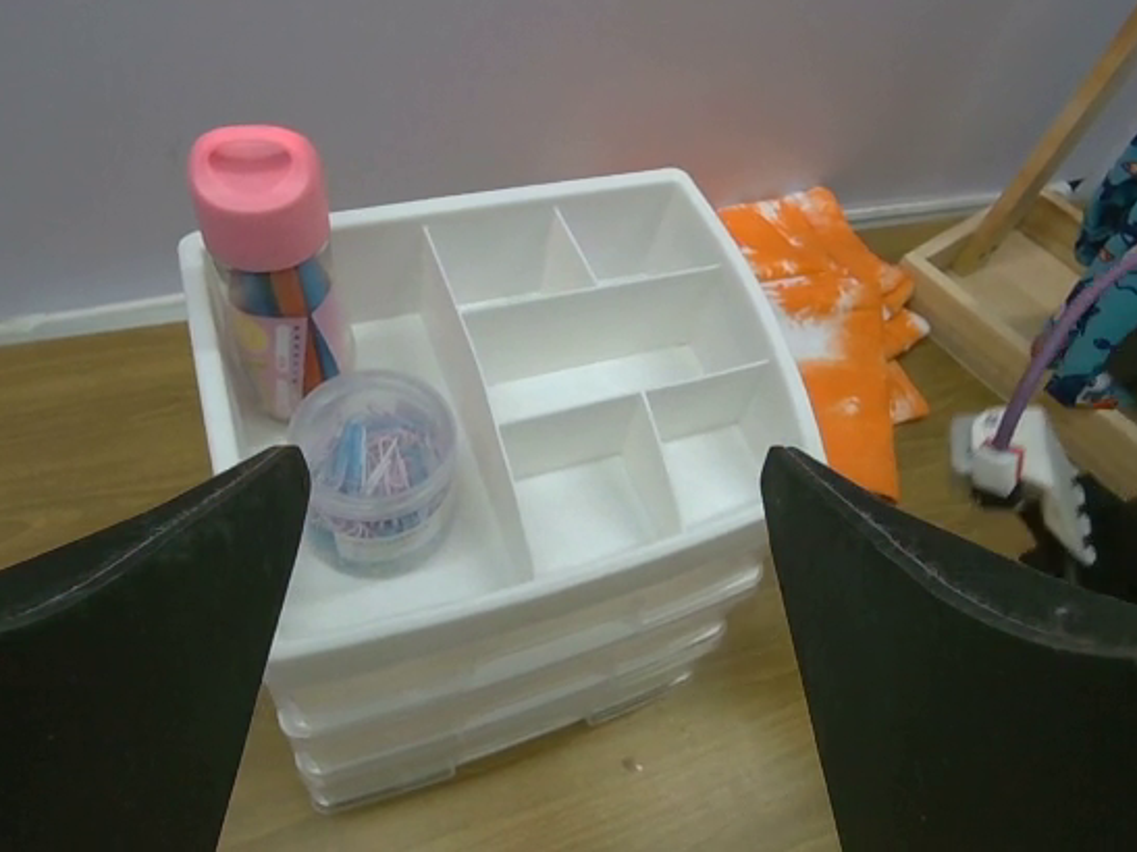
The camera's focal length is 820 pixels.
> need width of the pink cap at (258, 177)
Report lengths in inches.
approx. 1.6 in
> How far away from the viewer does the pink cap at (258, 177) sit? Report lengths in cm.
approx. 25.6 cm
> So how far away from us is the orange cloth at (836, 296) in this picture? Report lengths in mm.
approx. 672 mm
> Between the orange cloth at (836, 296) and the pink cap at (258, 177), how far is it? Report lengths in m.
approx. 0.524 m
